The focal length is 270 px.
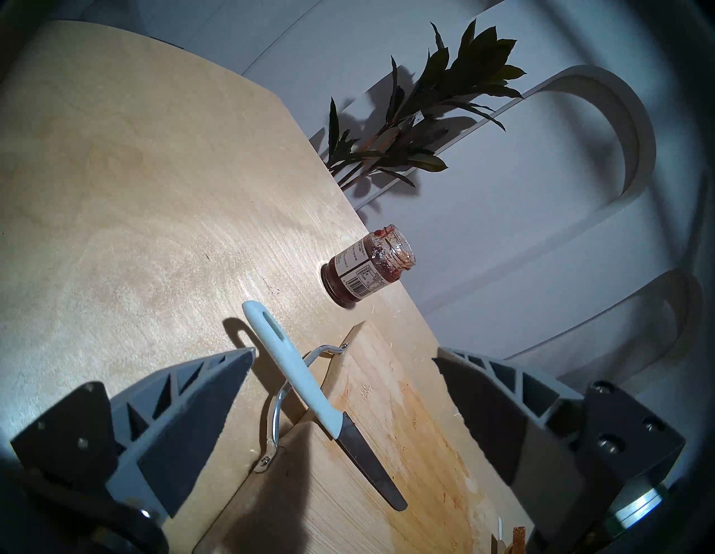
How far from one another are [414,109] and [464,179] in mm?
582

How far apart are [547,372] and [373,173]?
182.4 cm

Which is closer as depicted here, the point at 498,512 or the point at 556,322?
the point at 498,512

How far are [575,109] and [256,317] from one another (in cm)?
203.1

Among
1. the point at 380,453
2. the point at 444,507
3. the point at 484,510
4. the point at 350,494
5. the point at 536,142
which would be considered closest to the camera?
the point at 350,494

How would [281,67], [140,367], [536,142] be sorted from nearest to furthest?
[140,367]
[536,142]
[281,67]

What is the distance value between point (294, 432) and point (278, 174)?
0.291 m

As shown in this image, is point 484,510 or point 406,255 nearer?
point 406,255

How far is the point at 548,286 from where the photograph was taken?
56.71 inches

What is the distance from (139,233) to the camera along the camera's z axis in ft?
0.488

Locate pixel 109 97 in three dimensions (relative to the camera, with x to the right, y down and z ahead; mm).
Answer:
(-189, -138, 163)

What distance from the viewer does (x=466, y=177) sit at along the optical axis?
1.589 m

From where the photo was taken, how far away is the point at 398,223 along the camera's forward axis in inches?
70.11

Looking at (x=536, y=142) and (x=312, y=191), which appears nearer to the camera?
(x=312, y=191)

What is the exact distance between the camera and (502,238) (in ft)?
5.316

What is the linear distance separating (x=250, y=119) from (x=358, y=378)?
35.3 cm

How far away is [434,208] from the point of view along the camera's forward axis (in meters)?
1.691

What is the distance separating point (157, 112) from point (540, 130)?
73.68 inches

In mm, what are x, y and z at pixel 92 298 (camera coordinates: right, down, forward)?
(-124, 11, 111)

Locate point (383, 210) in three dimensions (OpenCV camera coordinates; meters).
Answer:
(0.211, -0.428, 1.787)

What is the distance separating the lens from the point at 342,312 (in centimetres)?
29.8

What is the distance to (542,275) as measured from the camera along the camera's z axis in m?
1.435

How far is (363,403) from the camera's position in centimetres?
21.6
